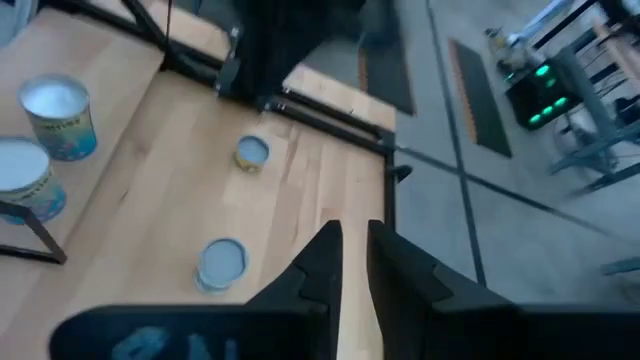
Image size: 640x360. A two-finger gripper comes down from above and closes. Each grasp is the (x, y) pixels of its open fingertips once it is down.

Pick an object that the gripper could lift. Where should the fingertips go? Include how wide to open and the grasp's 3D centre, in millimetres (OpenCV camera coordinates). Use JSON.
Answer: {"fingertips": [[230, 146], [269, 165]], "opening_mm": 82, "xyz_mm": [-135, -41, 632]}

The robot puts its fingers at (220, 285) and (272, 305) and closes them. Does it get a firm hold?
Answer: No

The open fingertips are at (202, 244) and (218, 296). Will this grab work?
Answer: Yes

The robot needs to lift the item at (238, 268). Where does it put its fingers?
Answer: [[194, 252], [245, 283]]

